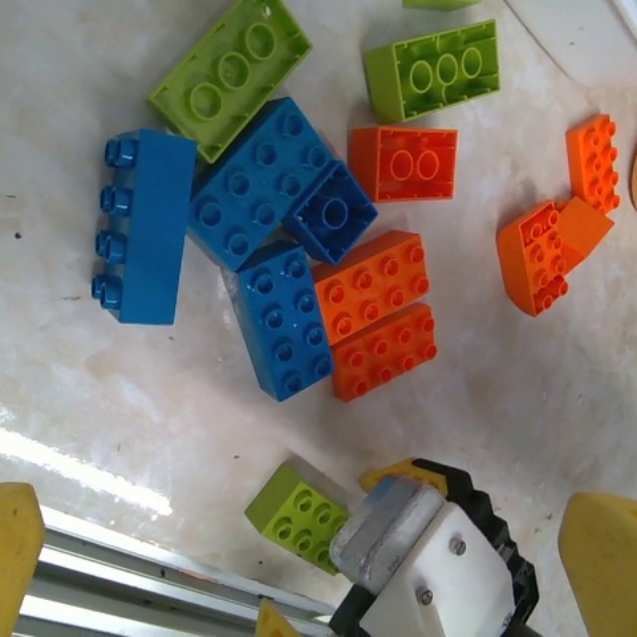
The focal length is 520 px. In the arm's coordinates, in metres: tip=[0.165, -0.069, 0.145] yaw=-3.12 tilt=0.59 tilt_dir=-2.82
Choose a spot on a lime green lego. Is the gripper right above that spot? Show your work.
Lime green lego: at (228, 76)
Spot straight below the gripper: (112, 326)
Gap right in the picture ≈ 0.048 m
Gap up in the picture ≈ 0.093 m
Picture right, in the arm's axes = (cos(yaw), sin(yaw)) = (cos(-3.12), sin(-3.12)) = (-1.000, -0.022)
Picture up, in the arm's axes = (-sin(yaw), cos(yaw)) = (0.022, -1.000)
Move = gap right × picture right + gap up × picture up = 0.048 × (-1.000, -0.022) + 0.093 × (0.022, -1.000) = (-0.046, -0.094) m
Goal = tip + move = (0.165, -0.069) + (-0.046, -0.094) = (0.119, -0.163) m
Distance to move = √((-0.046)² + (-0.094)²) = 0.105 m
Lined up (within 0.02 m)? 0.105 ≥ 0.02, so no
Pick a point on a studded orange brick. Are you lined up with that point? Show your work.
Studded orange brick: at (591, 149)
Spot straight below the gripper: (112, 326)
Gap right in the picture ≈ 0.291 m
Gap up in the picture ≈ 0.072 m
Picture right, in the arm's axes = (cos(yaw), sin(yaw)) = (cos(-3.12), sin(-3.12)) = (-1.000, -0.022)
Picture up, in the arm's axes = (-sin(yaw), cos(yaw)) = (0.022, -1.000)
Move = gap right × picture right + gap up × picture up = 0.291 × (-1.000, -0.022) + 0.072 × (0.022, -1.000) = (-0.289, -0.078) m
Goal = tip + move = (0.165, -0.069) + (-0.289, -0.078) = (-0.124, -0.147) m
Distance to move = √((-0.289)² + (-0.078)²) = 0.299 m
Lined up (within 0.02 m)? 0.299 ≥ 0.02, so no
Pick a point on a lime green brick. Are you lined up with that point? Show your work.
Lime green brick: at (289, 511)
Spot straight below the gripper: (112, 326)
Gap right in the picture ≈ 0.069 m
Gap up in the picture ≈ -0.101 m
Picture right, in the arm's axes = (cos(yaw), sin(yaw)) = (cos(-3.12), sin(-3.12)) = (-1.000, -0.022)
Picture up, in the arm's axes = (-sin(yaw), cos(yaw)) = (0.022, -1.000)
Move = gap right × picture right + gap up × picture up = 0.069 × (-1.000, -0.022) + (-0.101) × (0.022, -1.000) = (-0.071, 0.099) m
Goal = tip + move = (0.165, -0.069) + (-0.071, 0.099) = (0.094, 0.030) m
Distance to move = √((-0.071)² + 0.099²) = 0.122 m
Lined up (within 0.02 m)? 0.122 ≥ 0.02, so no
